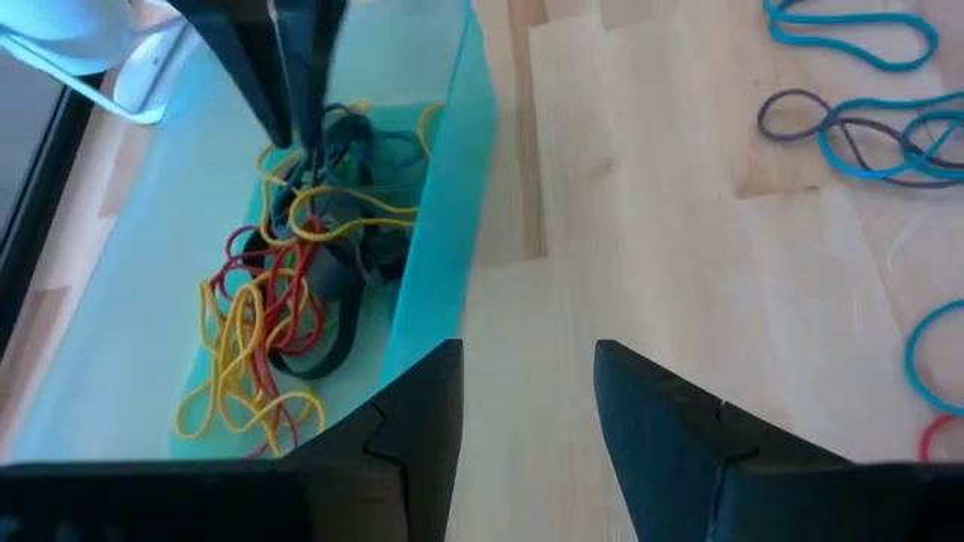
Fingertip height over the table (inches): 4.4
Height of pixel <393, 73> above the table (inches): 0.9
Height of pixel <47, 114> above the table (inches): 0.7
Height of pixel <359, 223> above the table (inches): 0.8
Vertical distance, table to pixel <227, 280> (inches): 0.6
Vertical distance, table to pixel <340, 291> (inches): 1.0
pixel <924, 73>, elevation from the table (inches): 0.0
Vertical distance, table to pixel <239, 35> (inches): 4.6
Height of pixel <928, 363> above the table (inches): 0.0
